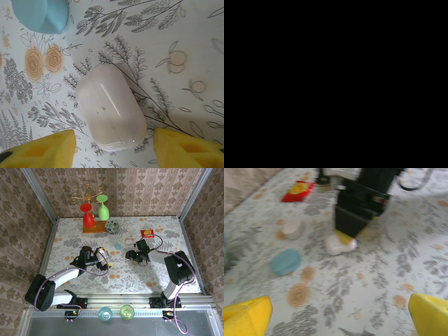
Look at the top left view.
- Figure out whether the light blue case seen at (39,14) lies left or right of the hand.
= left
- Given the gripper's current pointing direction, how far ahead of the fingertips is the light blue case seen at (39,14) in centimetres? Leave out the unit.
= 5
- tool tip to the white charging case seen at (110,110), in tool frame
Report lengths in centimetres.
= 0 to the left, then 2 up, then 0 forward
